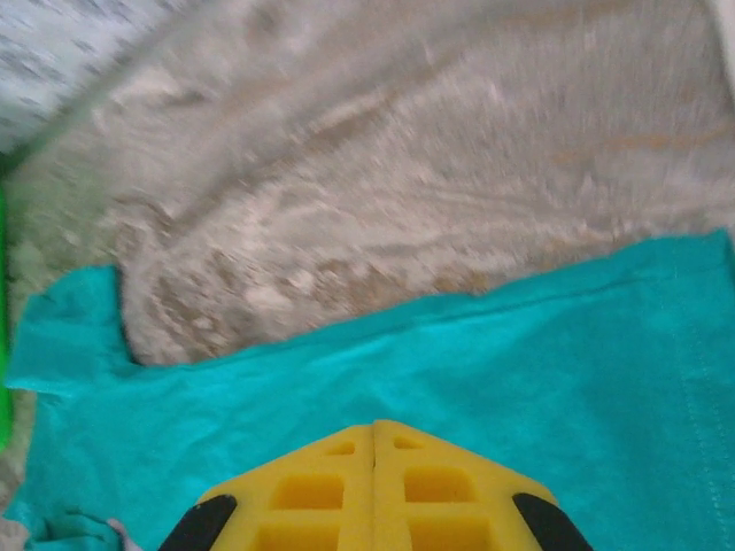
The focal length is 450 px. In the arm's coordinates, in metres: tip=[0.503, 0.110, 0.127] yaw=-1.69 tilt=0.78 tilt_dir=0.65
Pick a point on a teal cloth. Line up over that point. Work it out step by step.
Teal cloth: at (586, 375)
Spot straight below the gripper: (521, 380)
Error right in the image ~ 0.024 m
Error up in the image ~ 0.003 m
Image right, in the arm's axes = (cos(yaw), sin(yaw)) = (cos(-1.69), sin(-1.69)) = (-0.119, -0.993)
Image up, in the arm's axes = (-sin(yaw), cos(yaw)) = (0.993, -0.119)
Move = error right * image right + error up * image up = 0.024 * (-0.119, -0.993) + 0.003 * (0.993, -0.119) = (0.000, -0.024) m
Target = tip + move = (0.503, 0.110) + (0.000, -0.024) = (0.503, 0.086) m
Distance to move = sqrt(0.000**2 + (-0.024)**2) = 0.024 m
Already lined up (within 0.02 m)? 0.024 >= 0.02, so no
